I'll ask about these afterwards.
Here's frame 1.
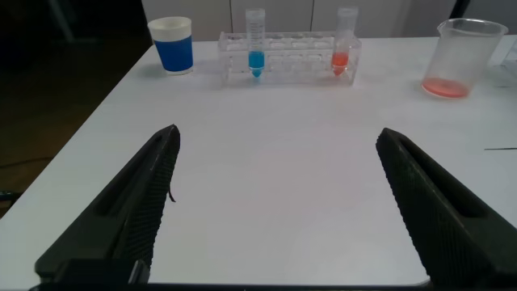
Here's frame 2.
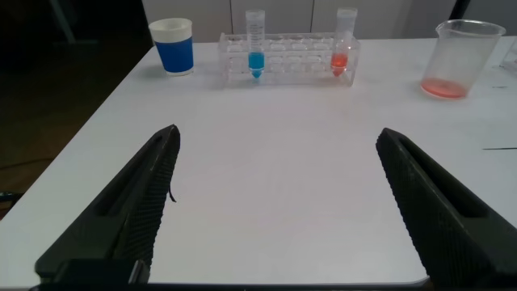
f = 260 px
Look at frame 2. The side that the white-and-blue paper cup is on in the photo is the left.
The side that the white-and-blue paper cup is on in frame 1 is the left.
